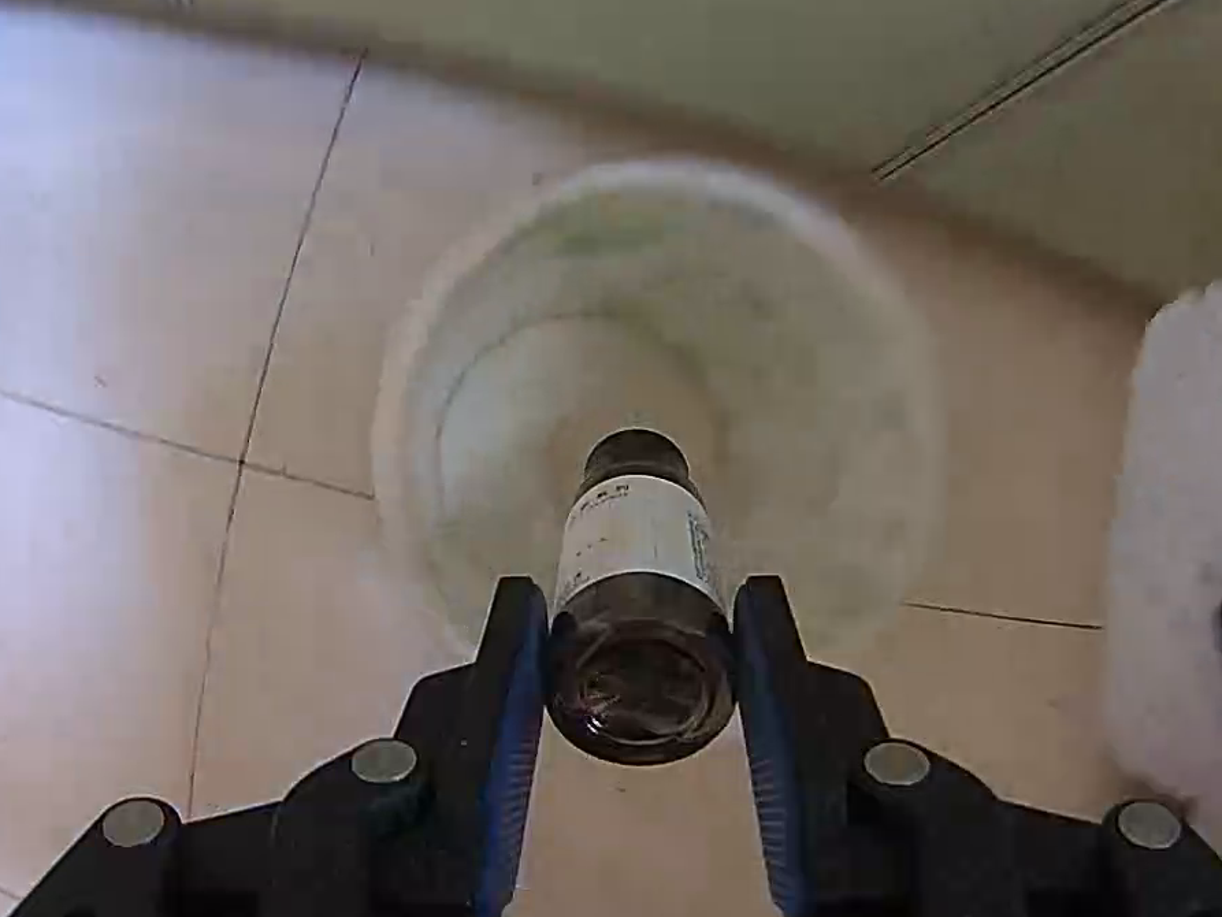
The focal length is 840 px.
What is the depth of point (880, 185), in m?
0.465
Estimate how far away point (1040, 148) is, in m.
0.399
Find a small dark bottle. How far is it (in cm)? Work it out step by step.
Position in the image: (638, 605)
Endpoints: (553, 597), (723, 597)
Apparent size = 723 - 553 = 170 px
True size ≈ 2.3 cm
Distance from the camera = focal length * true size / apparent size = 840 * 2.3 / 170 = 11.4 cm
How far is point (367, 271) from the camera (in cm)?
38.9
